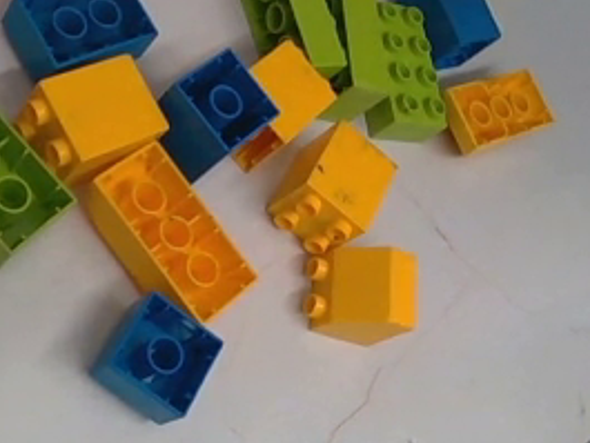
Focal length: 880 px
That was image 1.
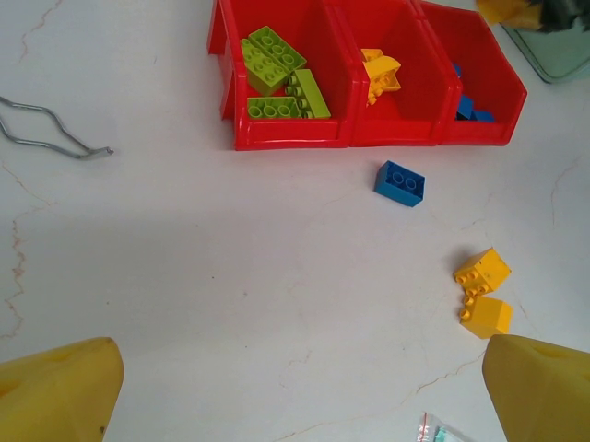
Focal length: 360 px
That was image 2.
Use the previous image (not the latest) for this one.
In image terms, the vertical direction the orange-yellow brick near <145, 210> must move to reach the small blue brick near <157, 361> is down.
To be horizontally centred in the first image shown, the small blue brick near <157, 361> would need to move right.
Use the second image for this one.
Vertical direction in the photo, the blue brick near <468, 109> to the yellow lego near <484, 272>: down.
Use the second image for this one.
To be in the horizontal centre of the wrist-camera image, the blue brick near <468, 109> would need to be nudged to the left.
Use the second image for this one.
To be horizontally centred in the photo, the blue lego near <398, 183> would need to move left.
